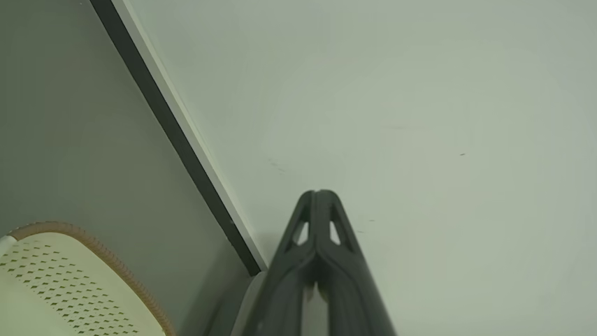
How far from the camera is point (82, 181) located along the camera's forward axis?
0.54 m

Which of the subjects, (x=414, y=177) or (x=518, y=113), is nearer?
(x=518, y=113)

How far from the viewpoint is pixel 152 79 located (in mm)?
646

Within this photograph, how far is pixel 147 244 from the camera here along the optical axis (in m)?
0.64

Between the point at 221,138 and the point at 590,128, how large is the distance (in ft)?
2.27

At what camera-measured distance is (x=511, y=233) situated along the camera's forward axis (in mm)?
715

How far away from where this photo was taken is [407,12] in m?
0.53

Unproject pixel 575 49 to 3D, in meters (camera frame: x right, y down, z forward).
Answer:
(0.442, -0.190, 0.511)

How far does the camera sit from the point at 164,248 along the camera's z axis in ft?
2.22

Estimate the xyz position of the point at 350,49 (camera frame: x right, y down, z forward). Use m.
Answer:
(0.090, -0.197, 0.573)

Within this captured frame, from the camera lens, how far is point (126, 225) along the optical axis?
0.60 m

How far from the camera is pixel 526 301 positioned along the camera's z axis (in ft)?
2.67

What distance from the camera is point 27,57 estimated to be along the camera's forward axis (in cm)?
49.0

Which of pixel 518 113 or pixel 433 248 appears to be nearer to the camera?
pixel 518 113

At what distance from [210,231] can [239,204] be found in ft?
0.37

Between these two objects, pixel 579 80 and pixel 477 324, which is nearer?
pixel 579 80

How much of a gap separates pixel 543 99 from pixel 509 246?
353 millimetres

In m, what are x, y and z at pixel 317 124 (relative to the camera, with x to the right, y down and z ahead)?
(0.041, -0.082, 0.653)

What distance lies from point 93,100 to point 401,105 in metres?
0.53

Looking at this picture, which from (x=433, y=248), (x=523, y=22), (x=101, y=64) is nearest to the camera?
(x=523, y=22)

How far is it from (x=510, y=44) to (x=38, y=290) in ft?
2.51

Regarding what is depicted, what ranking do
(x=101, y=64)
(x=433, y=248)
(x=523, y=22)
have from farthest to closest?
(x=433, y=248), (x=101, y=64), (x=523, y=22)

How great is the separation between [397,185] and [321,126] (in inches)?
8.02
